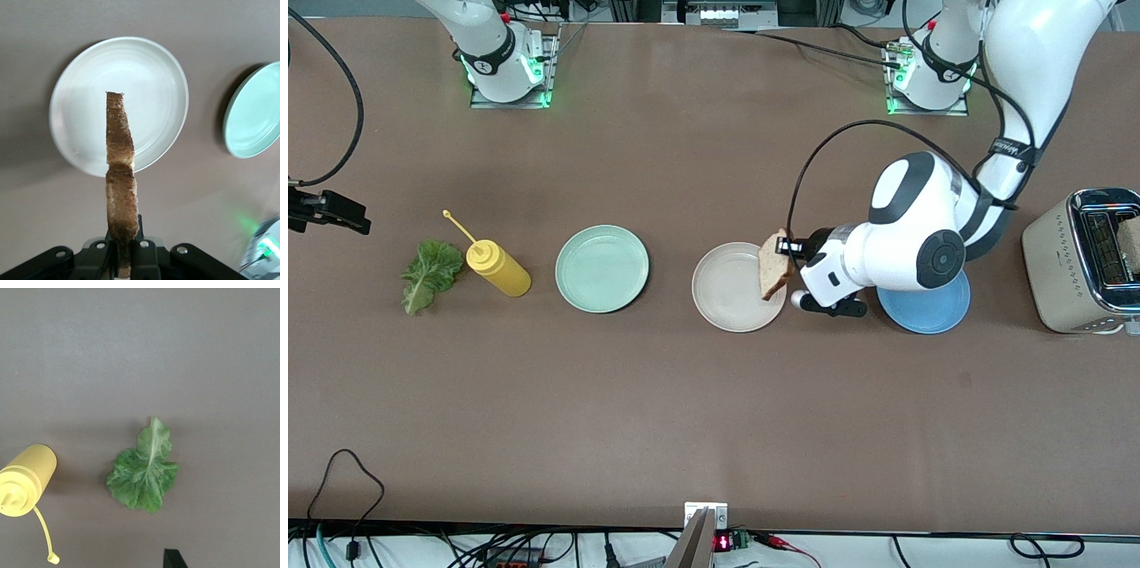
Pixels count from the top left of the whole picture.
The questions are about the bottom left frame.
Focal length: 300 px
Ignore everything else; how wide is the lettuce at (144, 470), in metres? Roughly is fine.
around 0.14m

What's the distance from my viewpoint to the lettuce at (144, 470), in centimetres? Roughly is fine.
around 51cm

